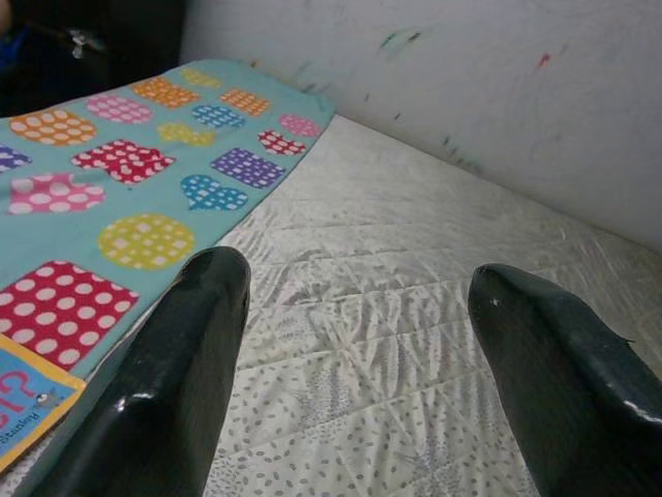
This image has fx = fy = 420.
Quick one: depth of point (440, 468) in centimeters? I'd estimate 49.1 cm.
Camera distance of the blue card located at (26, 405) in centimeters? Estimated at 39.0 cm.
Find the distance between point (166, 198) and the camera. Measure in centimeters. 71.8 cm from the camera.
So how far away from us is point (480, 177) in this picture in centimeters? It's 138.9 cm away.
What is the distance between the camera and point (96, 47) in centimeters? Somewhere near 112.4 cm.
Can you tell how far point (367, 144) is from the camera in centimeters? It's 125.6 cm away.
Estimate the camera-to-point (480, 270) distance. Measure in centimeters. Its depth is about 10.2 cm.
